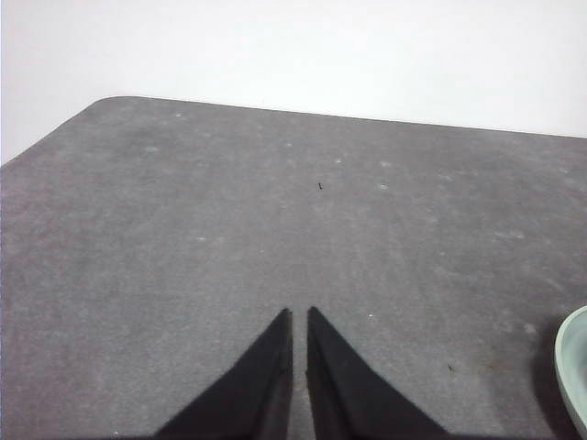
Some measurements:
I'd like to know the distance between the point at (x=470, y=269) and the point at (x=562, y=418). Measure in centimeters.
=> ~14.3 centimeters
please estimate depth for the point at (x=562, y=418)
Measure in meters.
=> 0.248 meters from the camera.
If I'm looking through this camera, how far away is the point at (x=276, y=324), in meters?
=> It's roughly 0.111 meters from the lens.
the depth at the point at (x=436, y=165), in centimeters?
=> Roughly 57.3 centimeters from the viewpoint.
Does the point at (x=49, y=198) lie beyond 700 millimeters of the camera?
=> nope
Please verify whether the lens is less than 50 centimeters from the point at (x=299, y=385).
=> yep
